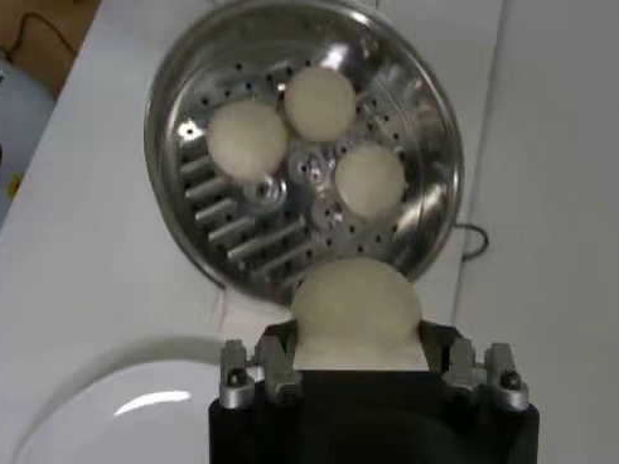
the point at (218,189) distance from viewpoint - 41.0 centimetres
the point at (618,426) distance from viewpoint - 62.2 centimetres
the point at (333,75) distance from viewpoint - 41.3 centimetres
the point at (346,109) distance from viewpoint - 41.4 centimetres
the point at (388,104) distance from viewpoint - 46.6 centimetres
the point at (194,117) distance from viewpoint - 41.4 centimetres
